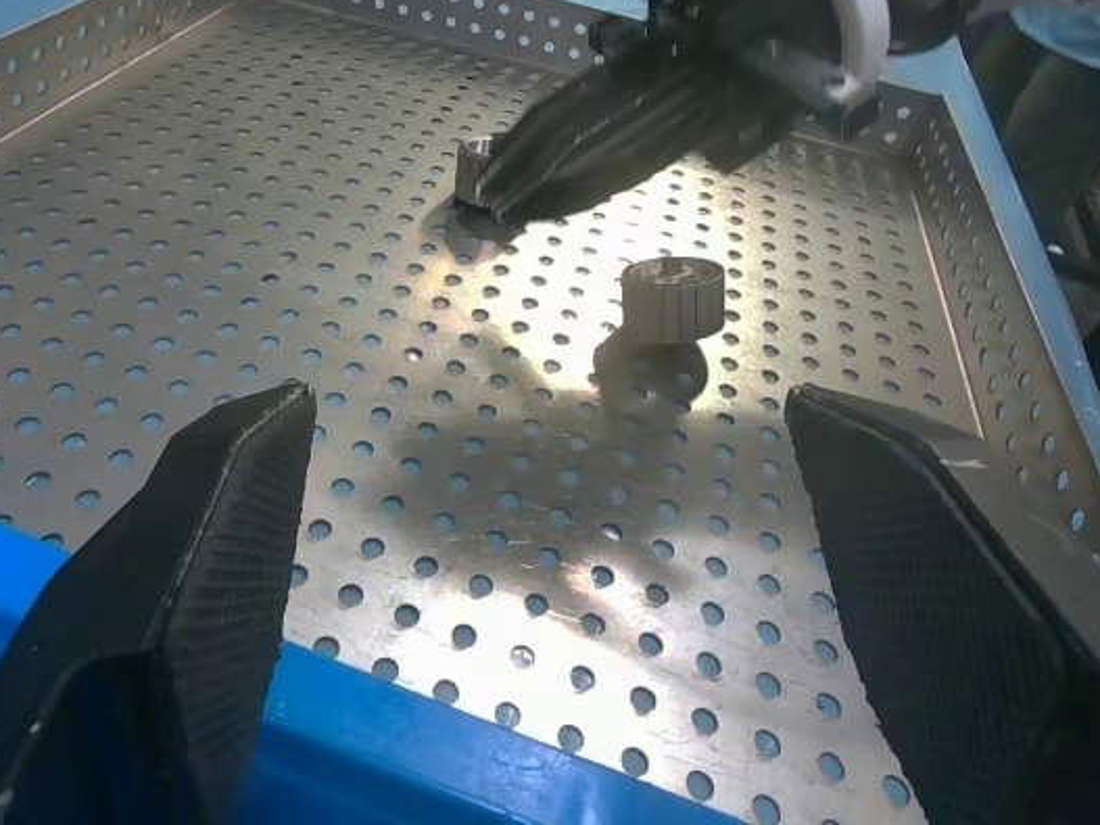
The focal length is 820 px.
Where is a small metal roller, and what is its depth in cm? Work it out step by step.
Location: (671, 293)
Edges: (623, 300), (723, 300)
Span in the image = 723 - 623 = 100 px
True span ≈ 3.5 cm
Depth = focal length × true span / span in the image = 820 × 3.5 / 100 = 28.7 cm
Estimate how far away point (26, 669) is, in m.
0.060
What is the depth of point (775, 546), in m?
0.223
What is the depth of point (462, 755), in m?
0.127
